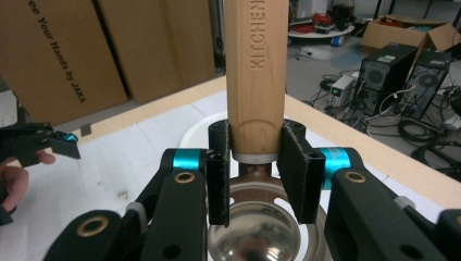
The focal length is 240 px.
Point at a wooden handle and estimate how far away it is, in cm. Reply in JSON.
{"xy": [257, 17], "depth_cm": 8.7}
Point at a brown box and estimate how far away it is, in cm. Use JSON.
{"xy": [159, 29], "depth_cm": 165.2}
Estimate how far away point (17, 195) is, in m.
0.295
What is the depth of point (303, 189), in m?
0.076
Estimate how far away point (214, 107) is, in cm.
53.3
